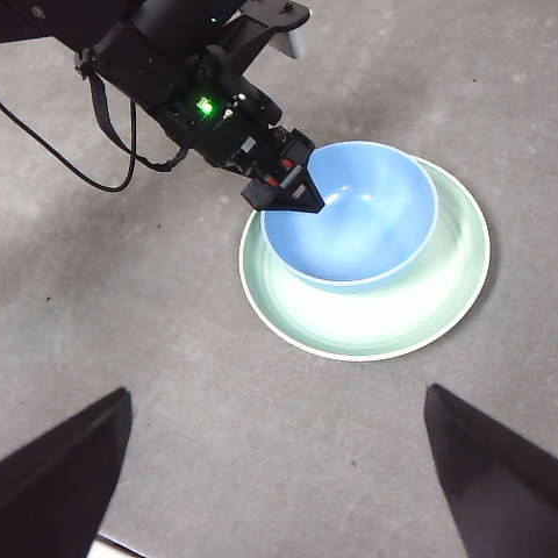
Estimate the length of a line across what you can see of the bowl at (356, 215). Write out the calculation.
Actual span: about 13.1 cm
Opposite edges: (303, 278), (407, 154)
Span in the image = sqrt((407 - 303)^2 + (278 - 154)^2) = 162 px
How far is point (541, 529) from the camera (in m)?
0.077
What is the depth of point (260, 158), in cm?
35.4
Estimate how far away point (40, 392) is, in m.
0.447
